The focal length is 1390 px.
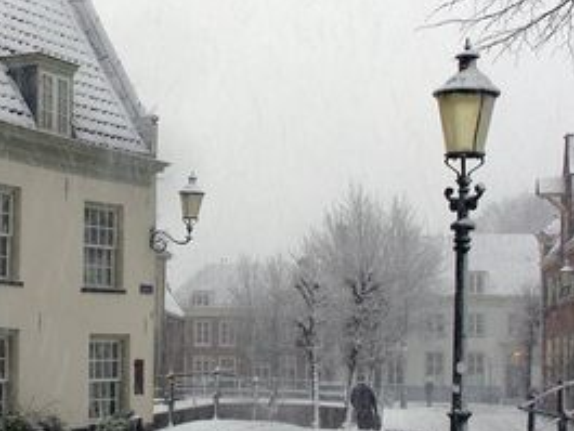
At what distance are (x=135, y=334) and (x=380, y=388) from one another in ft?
124

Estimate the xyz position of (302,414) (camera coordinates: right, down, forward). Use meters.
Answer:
(0.47, 6.56, 46.33)

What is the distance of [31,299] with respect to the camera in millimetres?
25423

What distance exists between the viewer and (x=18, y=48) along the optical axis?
27062mm

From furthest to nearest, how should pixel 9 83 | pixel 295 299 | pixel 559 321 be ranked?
pixel 295 299
pixel 559 321
pixel 9 83

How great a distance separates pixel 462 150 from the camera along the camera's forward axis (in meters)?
12.4

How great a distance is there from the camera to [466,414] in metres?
12.0

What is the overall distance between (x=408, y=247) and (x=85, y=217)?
42.3 metres

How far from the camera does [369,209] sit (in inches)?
2567

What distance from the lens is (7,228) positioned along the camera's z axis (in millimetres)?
25075

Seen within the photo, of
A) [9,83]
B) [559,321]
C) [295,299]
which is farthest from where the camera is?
[295,299]

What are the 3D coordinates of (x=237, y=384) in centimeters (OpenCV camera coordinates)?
(-229, 765, 6346)

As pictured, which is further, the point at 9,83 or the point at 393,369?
the point at 393,369

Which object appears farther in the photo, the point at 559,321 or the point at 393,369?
the point at 393,369

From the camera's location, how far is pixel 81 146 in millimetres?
26534

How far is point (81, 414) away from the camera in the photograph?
26833 millimetres

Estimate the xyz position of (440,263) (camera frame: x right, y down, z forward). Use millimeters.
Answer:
(8704, 2680, 79979)

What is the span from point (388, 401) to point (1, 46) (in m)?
48.9

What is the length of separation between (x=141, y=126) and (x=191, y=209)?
83.0 inches

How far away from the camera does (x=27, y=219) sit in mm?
25228

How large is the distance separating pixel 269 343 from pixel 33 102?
50.7m

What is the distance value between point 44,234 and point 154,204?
12.7ft

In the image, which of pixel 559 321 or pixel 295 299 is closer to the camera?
pixel 559 321
